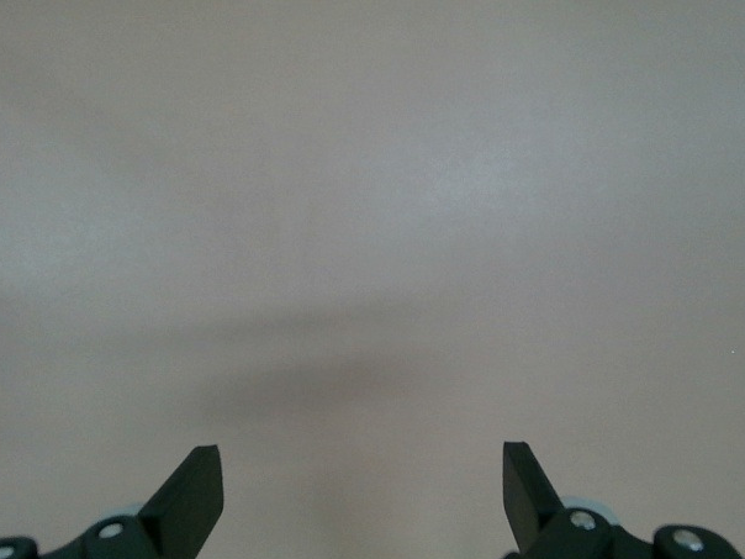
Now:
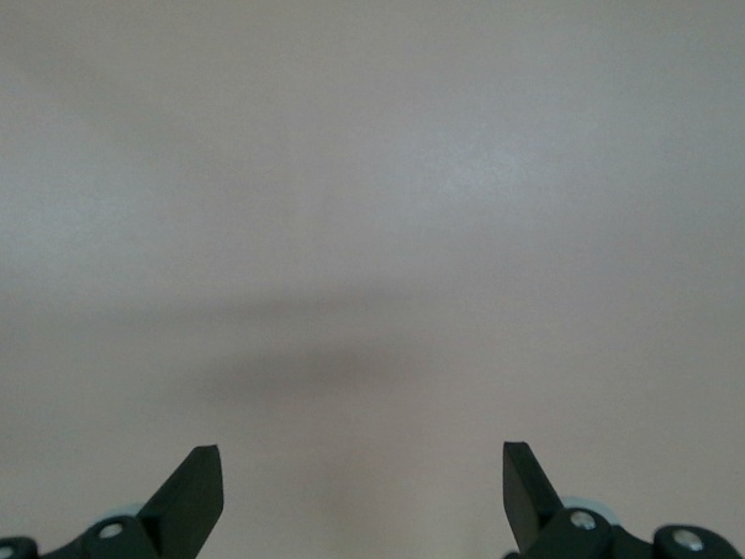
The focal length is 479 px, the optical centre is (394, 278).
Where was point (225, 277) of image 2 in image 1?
[214, 295]
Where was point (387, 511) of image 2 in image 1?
[383, 521]
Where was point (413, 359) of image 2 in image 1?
[402, 369]
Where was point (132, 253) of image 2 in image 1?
[124, 276]
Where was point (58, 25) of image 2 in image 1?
[46, 59]
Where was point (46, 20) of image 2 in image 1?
[34, 55]
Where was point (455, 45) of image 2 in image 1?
[429, 61]
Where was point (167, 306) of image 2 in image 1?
[159, 326]
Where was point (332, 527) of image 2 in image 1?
[329, 539]
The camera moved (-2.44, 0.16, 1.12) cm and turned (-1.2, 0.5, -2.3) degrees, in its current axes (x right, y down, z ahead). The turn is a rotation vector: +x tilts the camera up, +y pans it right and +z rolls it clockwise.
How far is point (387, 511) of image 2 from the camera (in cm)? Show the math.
In image 1: (383, 521)
Lens distortion: small
With the camera's turn undone = (383, 521) rotated by (1.2, -0.5, 2.3) degrees = (370, 508)
Parallax in x = 370 - 387 = -17 px
Pixels from centre = 370 - 394 = -24 px
Depth = (focal length * move right - pixels from centre * move ahead) / parallax = (479 * (-2.44) - (-24) * 1.12) / (-17) = (-1168.76 - (-26.88)) / (-17) = -1141.88 / (-17) = 67.2 cm
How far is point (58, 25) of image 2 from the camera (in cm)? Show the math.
In image 1: (46, 59)
Lens distortion: small
With the camera's turn undone = (46, 59) rotated by (1.2, -0.5, 2.3) degrees = (45, 31)
Parallax in x = 45 - 58 = -13 px
Pixels from centre = 45 - 394 = -349 px
Depth = (focal length * move right - pixels from centre * move ahead) / parallax = (479 * (-2.44) - (-349) * 1.12) / (-13) = (-1168.76 - (-390.88)) / (-13) = -777.88 / (-13) = 59.8 cm
